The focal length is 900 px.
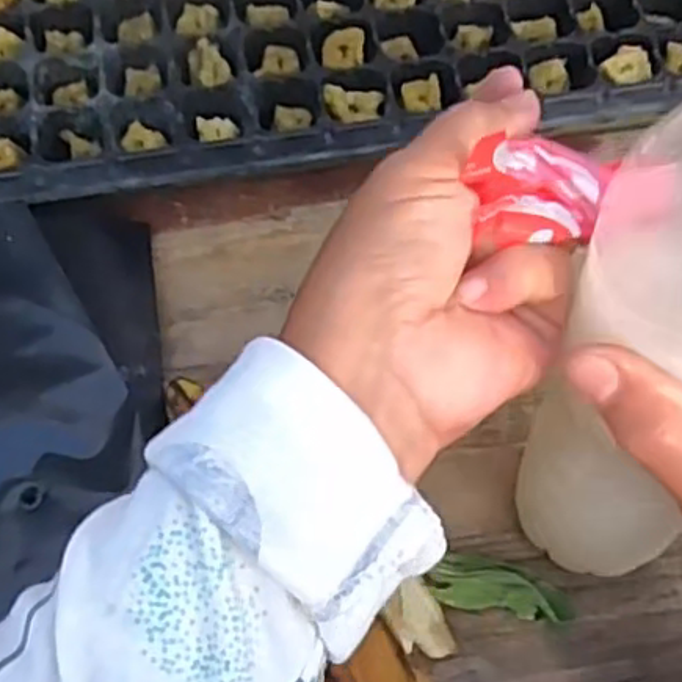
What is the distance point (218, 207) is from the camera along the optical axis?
0.443 m

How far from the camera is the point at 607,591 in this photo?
1.146ft

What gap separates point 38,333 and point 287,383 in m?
0.183

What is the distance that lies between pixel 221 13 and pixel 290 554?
31.8cm

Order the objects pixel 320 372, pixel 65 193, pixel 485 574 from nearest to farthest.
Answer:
1. pixel 320 372
2. pixel 485 574
3. pixel 65 193

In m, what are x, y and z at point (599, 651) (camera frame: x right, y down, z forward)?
(0.101, 0.121, 0.341)

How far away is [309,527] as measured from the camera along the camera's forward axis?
219mm

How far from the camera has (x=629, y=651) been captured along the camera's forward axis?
1.126ft

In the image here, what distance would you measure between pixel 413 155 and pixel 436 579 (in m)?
0.168

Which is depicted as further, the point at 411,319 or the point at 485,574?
the point at 485,574

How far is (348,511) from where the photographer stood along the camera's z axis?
8.68 inches

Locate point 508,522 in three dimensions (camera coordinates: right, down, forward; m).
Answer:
(0.069, 0.075, 0.365)

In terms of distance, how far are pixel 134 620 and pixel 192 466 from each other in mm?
39

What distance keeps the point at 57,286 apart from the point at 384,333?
195 millimetres

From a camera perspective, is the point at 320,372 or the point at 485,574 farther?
the point at 485,574

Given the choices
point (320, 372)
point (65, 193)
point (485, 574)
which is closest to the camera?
point (320, 372)

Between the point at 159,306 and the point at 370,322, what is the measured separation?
0.199 meters

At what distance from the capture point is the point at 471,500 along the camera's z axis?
1.210ft

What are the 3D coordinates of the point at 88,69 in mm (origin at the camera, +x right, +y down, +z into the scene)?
(-118, -126, 437)

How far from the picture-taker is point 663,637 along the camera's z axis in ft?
1.135

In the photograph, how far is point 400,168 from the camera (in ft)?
0.822

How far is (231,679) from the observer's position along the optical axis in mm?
211
